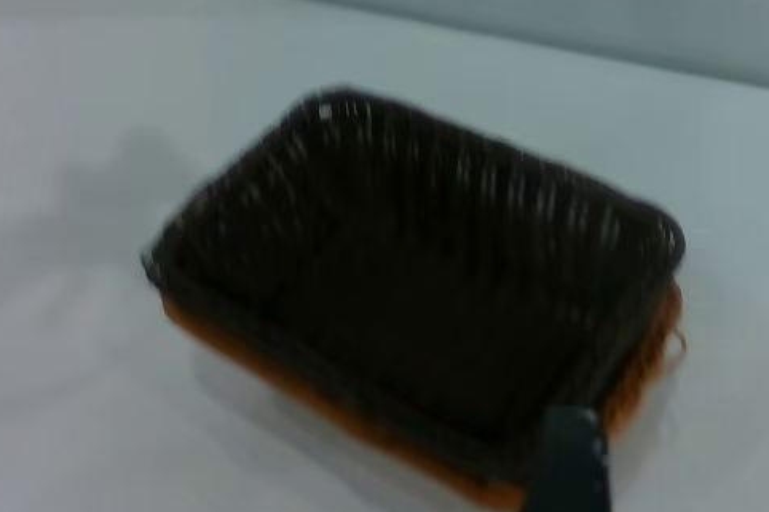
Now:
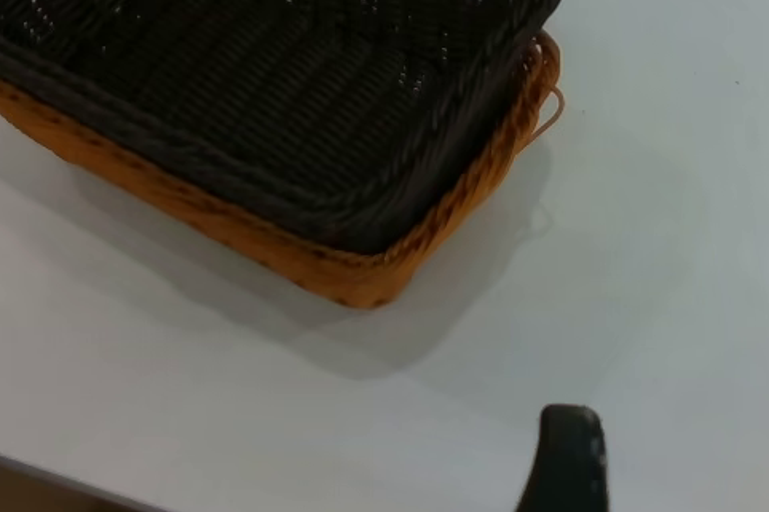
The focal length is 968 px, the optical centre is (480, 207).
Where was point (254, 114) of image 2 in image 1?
[419, 343]
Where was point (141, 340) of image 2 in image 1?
out of view
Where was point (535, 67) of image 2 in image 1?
[661, 311]
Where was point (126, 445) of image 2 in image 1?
out of view
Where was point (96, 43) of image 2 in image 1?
[289, 283]
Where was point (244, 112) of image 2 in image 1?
[411, 342]
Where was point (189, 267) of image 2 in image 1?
[366, 481]
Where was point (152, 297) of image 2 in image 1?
[336, 510]
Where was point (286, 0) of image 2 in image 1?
[444, 240]
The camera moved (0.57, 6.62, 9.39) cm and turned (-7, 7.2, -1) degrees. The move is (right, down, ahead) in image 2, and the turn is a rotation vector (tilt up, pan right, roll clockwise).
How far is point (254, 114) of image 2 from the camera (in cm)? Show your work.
In image 1: (419, 343)
Lens distortion: small
With the camera's turn undone = (419, 343) rotated by (7, -7.2, 1) degrees = (295, 223)
Shift in y = 223 - 114 = 109 px
Pixels from centre = 223 - 207 = 16 px
Depth = (focal length * move down - pixels from centre * move ahead) / shift = (968 * 6.62 - 16 * 9.39) / 109 = (6408.16 - 150.24) / 109 = 6257.92 / 109 = 57.4 cm
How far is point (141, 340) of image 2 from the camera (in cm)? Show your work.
In image 1: out of view, so can't triangulate
Depth: about 51.7 cm
